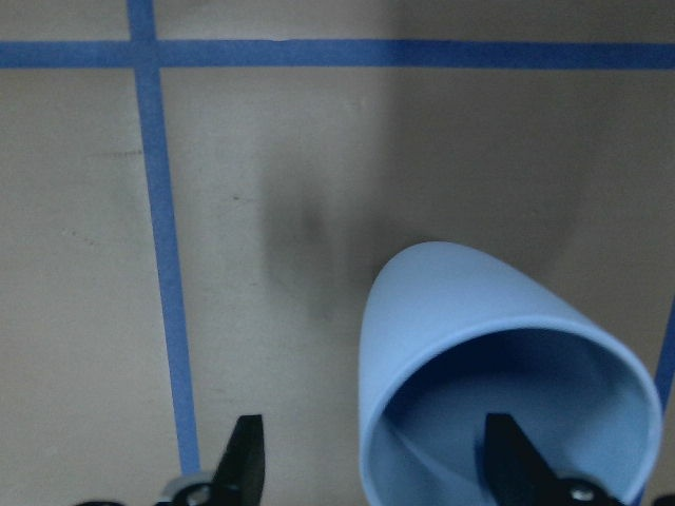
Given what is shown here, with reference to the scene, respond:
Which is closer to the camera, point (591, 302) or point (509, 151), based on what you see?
point (509, 151)

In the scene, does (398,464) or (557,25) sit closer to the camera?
(398,464)

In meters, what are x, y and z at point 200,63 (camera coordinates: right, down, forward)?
(-0.055, -0.074, 0.190)

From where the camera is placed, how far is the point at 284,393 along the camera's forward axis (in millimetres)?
241

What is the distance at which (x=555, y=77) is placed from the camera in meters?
0.195

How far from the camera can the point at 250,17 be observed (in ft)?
0.609

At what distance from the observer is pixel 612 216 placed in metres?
0.215

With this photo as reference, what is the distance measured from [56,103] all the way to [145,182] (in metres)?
0.045

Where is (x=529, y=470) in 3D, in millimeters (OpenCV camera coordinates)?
(45, 53, 118)

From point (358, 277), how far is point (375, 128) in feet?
0.218

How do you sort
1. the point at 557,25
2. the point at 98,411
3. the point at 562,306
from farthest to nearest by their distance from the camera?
the point at 98,411
the point at 557,25
the point at 562,306

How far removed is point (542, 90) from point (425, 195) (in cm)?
6.2

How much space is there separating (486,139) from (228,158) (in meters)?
0.108

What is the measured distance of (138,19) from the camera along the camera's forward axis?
0.606 feet

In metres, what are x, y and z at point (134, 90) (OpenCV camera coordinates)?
(-0.082, -0.064, 0.193)

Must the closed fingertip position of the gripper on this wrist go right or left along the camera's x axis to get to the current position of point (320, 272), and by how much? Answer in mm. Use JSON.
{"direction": "left", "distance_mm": 22}

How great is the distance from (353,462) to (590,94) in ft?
0.678

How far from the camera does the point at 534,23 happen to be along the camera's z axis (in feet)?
0.619

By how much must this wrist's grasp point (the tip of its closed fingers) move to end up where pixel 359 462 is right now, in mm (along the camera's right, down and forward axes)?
(-3, 52, 95)

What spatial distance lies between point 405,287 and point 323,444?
12.7cm

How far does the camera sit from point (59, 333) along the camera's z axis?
227 millimetres

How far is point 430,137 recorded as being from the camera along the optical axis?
0.662ft

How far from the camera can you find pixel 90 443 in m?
0.247

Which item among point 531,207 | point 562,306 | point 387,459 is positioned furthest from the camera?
point 531,207

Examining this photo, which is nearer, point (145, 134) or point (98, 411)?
point (145, 134)

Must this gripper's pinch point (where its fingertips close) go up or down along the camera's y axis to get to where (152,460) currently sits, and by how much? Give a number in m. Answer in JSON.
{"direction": "down", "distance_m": 0.049}

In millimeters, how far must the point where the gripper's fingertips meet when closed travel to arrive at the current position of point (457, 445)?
37
